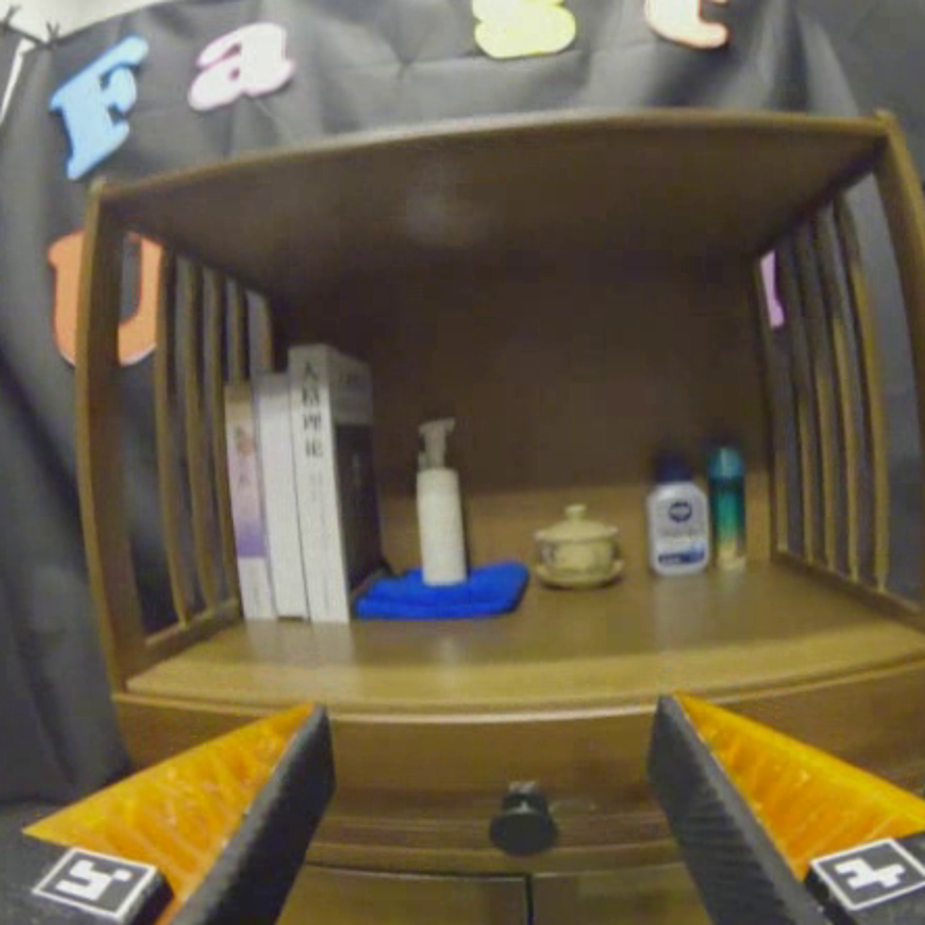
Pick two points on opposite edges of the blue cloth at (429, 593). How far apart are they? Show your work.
Actual size: about 15.2 cm
Opposite edges: (358, 599), (524, 587)
Apparent size = sqrt((524 - 358)^2 + (599 - 587)^2) = 166 px
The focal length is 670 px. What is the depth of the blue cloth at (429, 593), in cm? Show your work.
Depth = focal length * actual size / apparent size = 670 * 15.2 / 166 = 61.3 cm
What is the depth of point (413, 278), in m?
0.71
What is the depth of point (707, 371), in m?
0.71
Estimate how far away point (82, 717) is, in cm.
97.6
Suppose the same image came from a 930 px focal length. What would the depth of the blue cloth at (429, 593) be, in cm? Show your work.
Depth = focal length * actual size / apparent size = 930 * 15.2 / 166 = 85.2 cm
